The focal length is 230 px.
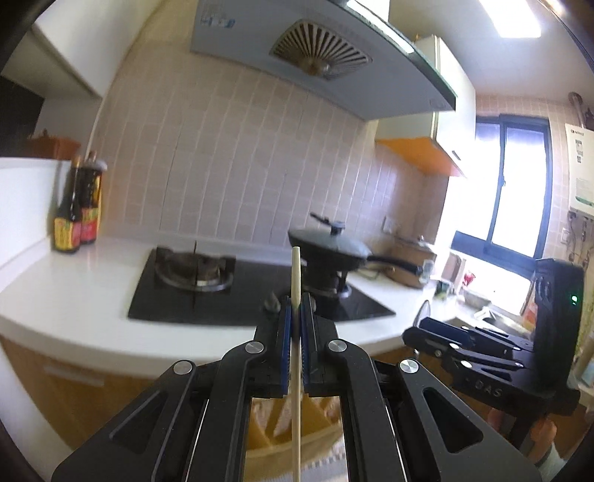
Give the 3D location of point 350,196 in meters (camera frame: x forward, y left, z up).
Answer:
(1.090, -0.263, 0.217)

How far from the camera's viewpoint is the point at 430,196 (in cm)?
128.9

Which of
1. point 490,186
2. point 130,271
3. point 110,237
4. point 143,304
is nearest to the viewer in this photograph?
point 143,304

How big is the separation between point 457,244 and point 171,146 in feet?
5.650

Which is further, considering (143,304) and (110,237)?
(110,237)

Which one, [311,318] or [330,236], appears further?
[330,236]

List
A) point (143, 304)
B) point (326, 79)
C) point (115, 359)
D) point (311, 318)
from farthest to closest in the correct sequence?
point (326, 79) → point (143, 304) → point (115, 359) → point (311, 318)

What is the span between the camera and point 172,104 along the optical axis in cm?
63.3

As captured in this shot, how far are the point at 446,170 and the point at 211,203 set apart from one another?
4.139 feet

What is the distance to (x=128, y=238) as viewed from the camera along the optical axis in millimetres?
676

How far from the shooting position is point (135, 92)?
0.544 metres

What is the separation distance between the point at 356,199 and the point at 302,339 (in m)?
1.092

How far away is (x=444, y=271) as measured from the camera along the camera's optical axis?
3.811 ft

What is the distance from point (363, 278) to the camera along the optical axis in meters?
1.013

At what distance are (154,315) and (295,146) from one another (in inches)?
31.77

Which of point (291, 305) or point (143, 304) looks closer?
point (291, 305)

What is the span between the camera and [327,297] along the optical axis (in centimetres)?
68.0

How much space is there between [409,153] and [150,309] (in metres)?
1.302

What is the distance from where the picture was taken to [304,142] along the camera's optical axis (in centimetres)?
91.0

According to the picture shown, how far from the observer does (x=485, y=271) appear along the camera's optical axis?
3.686 ft

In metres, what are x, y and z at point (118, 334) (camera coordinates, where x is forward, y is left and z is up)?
(0.259, 0.286, -0.147)

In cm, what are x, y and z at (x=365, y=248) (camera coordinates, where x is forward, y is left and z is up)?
(71.0, -22.0, -2.4)

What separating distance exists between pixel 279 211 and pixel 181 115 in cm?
55.8
